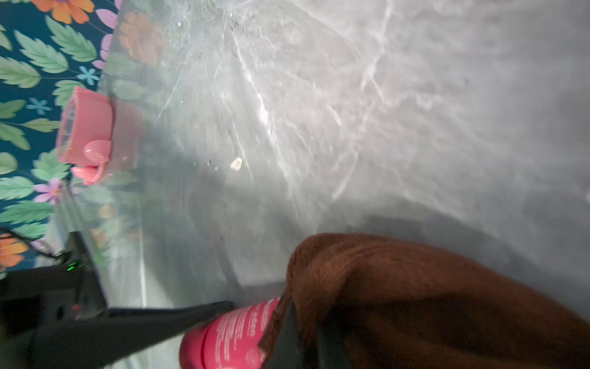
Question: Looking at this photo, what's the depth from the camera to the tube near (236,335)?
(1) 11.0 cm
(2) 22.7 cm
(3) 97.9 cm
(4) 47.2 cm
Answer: 1

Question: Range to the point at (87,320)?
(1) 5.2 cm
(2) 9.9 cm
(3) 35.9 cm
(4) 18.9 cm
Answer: 2

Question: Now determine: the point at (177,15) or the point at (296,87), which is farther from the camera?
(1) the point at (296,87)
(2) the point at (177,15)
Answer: 2

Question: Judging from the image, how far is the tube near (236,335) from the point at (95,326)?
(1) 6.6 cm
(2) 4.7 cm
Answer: 1

